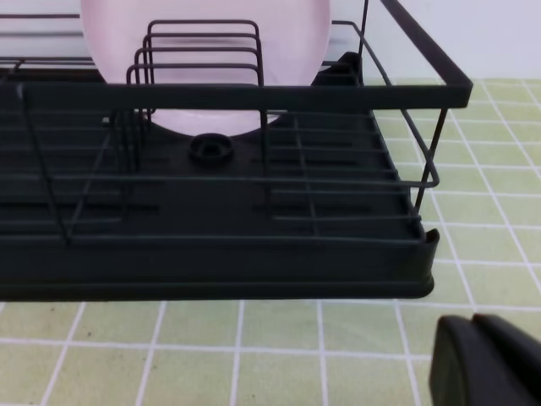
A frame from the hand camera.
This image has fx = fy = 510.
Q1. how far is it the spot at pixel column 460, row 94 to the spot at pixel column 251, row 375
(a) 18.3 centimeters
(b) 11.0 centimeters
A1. a

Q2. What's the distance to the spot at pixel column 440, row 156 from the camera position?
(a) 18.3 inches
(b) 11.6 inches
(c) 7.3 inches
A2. a

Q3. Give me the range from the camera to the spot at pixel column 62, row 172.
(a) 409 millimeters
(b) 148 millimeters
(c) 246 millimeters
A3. a

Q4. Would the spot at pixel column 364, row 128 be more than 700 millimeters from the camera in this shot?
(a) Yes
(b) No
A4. b

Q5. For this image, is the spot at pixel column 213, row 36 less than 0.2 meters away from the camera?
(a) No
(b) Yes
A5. a

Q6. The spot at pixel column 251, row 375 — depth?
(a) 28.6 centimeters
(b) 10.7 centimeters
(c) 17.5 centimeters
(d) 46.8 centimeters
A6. a

